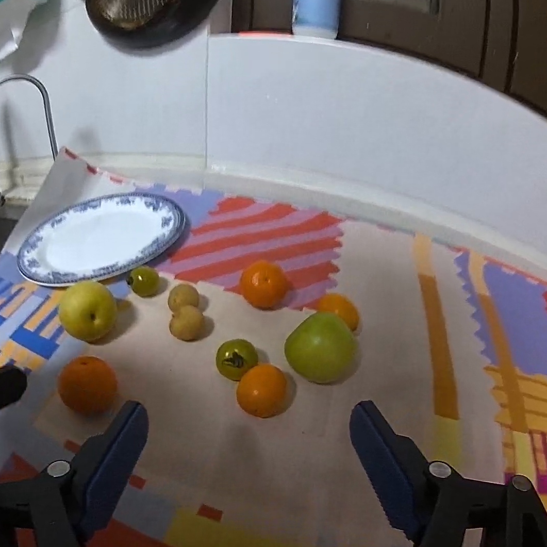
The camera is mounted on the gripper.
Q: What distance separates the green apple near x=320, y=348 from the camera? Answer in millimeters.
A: 203mm or so.
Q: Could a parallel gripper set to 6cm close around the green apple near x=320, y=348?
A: Yes
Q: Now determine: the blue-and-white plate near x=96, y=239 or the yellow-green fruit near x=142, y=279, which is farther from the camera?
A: Farther: the blue-and-white plate
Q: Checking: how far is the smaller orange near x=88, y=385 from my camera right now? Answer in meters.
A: 0.180m or so.
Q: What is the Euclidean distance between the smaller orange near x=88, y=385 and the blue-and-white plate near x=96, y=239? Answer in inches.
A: approx 9.7in
